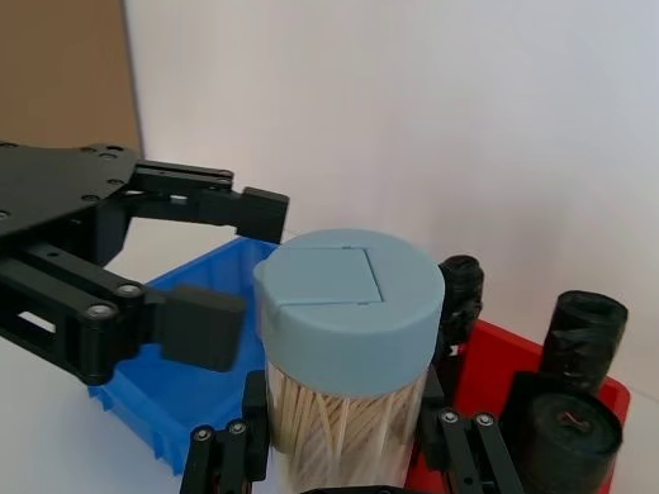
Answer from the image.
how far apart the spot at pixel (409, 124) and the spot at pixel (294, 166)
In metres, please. 0.187 m
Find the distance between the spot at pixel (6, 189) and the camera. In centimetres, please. 13.9 cm
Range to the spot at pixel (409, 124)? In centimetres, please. 54.0 cm
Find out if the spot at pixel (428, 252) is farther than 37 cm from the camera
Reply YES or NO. YES
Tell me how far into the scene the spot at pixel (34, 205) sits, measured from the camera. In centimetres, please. 13.5 cm
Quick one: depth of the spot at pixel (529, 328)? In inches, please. 21.9 in
